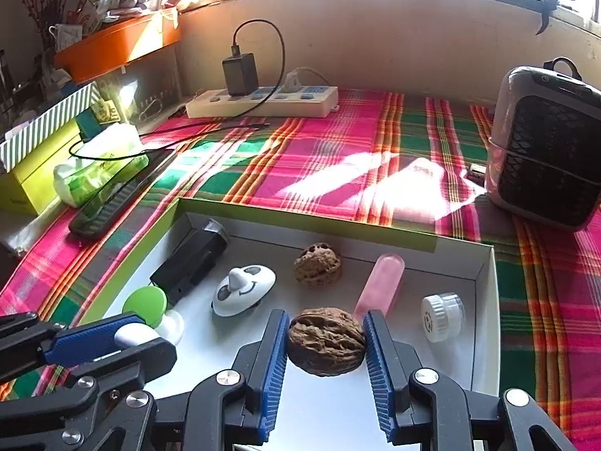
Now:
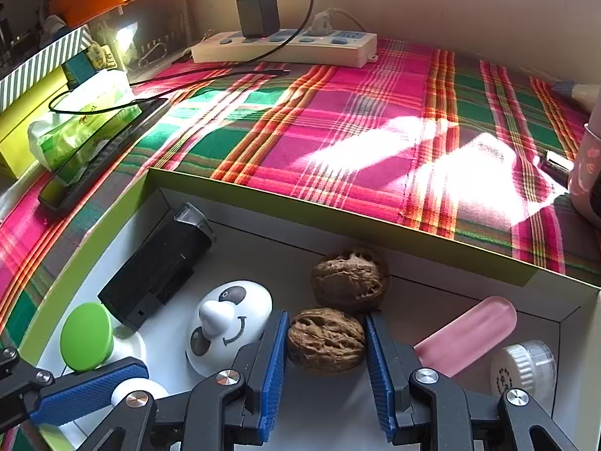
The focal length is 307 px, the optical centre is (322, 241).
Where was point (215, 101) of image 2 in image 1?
[213, 151]
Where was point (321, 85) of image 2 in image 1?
[294, 135]
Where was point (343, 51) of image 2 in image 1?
[310, 105]
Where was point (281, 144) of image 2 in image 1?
[267, 181]
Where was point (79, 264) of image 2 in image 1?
[131, 261]
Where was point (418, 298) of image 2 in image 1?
[364, 268]
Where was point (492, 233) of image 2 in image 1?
[419, 225]
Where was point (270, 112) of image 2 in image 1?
[256, 158]
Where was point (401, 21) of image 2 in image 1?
[358, 72]
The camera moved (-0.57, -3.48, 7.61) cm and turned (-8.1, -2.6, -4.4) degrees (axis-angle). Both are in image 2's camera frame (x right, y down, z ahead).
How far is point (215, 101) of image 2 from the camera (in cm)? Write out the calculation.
In image 1: (213, 151)
Lens distortion: too large to triangulate
Depth by eye ≈ 26.7 cm
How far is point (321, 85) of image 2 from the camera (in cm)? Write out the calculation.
In image 1: (294, 135)
Lens distortion: too large to triangulate
Depth by eye ≈ 26.8 cm
